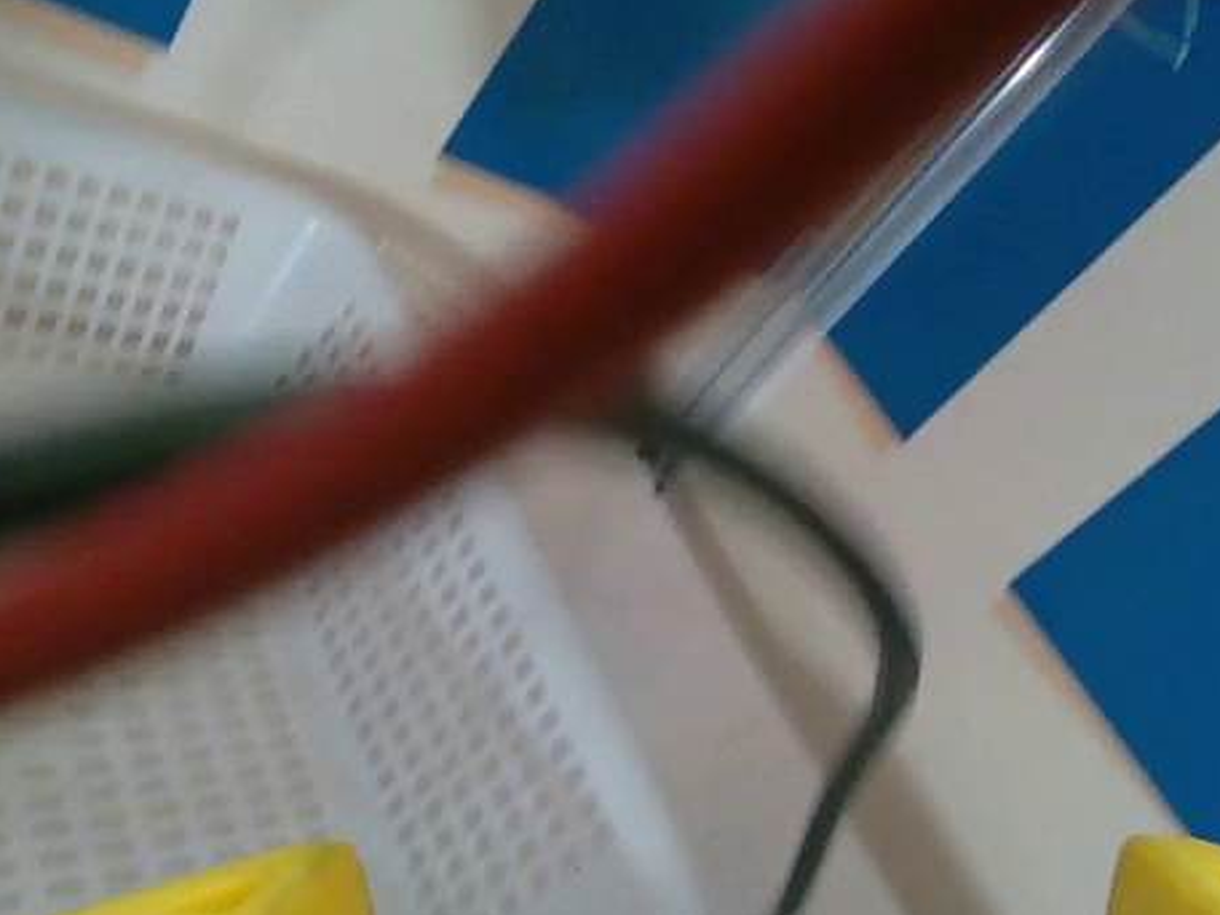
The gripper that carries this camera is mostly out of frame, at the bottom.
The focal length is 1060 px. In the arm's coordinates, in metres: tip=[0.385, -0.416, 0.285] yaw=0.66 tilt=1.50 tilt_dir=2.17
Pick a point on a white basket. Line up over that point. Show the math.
White basket: pixel (408, 704)
Where the gripper would land: below the image
Error right in the image ≈ 0.022 m
Error up in the image ≈ 0.224 m
Image right, in the arm's axes = (cos(yaw), sin(yaw)) = (cos(0.66), sin(0.66)) = (0.790, 0.613)
Image up, in the arm's axes = (-sin(yaw), cos(yaw)) = (-0.613, 0.790)
Move = error right × image right + error up × image up = 0.022 × (0.790, 0.613) + 0.224 × (-0.613, 0.790) = (-0.120, 0.190) m
Target = tip + move = (0.385, -0.416) + (-0.120, 0.190) = (0.265, -0.226) m
Distance to move = √((-0.120)² + 0.190²) = 0.225 m
Lined up to begin with (within 0.02 m)? 0.225 ≥ 0.02, so no
